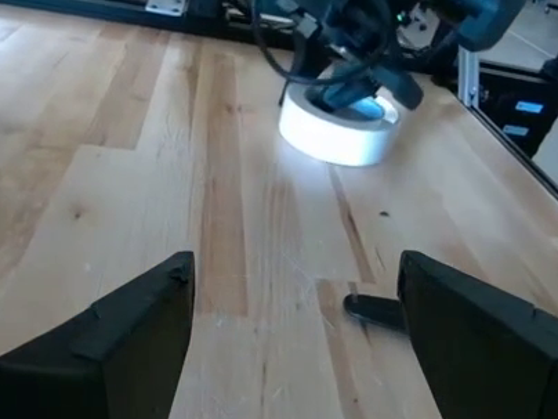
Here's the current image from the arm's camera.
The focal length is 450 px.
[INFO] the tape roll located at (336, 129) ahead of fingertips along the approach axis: 30.0 cm
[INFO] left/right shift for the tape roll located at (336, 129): right: 5.5 cm
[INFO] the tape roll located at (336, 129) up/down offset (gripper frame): down: 2.7 cm
